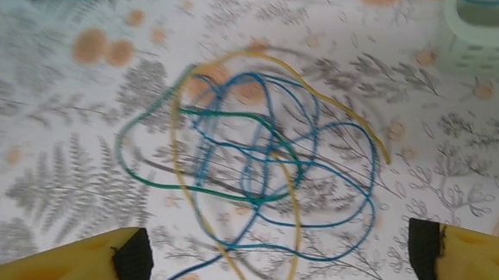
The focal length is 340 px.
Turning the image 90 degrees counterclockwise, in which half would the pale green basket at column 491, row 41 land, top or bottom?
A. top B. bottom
A

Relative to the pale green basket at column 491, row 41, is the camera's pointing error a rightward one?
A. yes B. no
B

